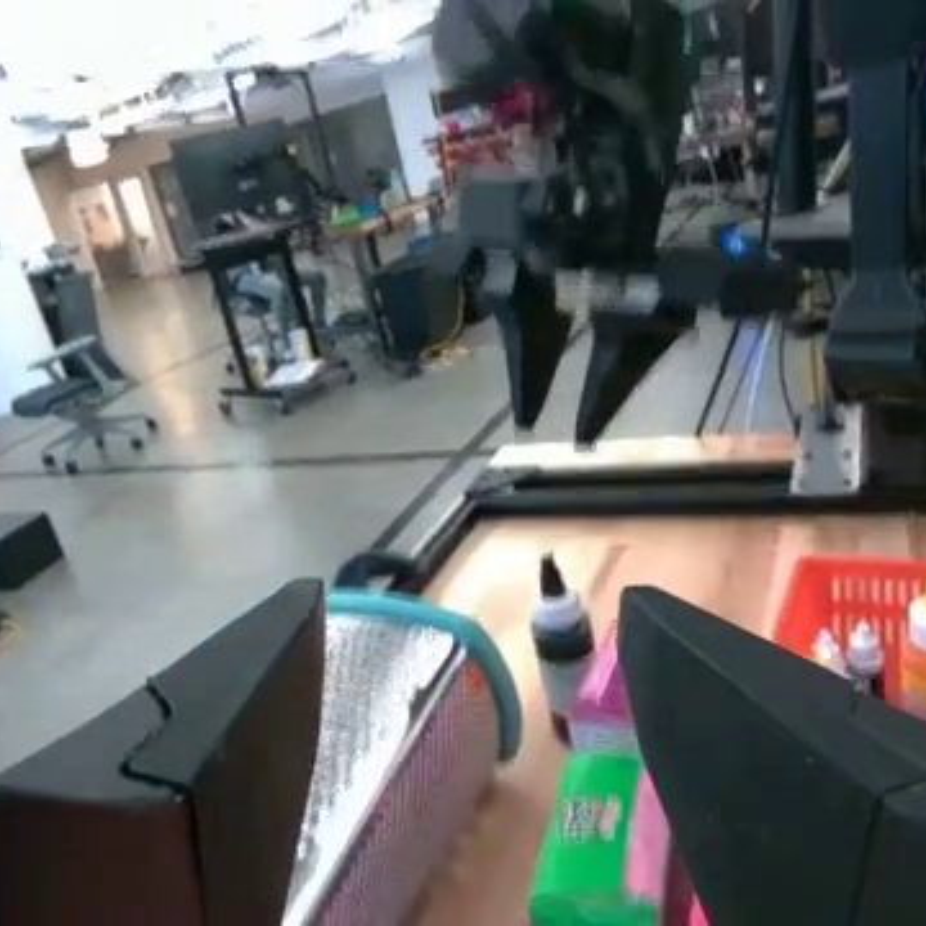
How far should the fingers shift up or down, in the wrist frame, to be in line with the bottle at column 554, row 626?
Down by 186 mm
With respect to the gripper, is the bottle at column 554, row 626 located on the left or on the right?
Right
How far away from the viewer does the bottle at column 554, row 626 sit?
468 mm
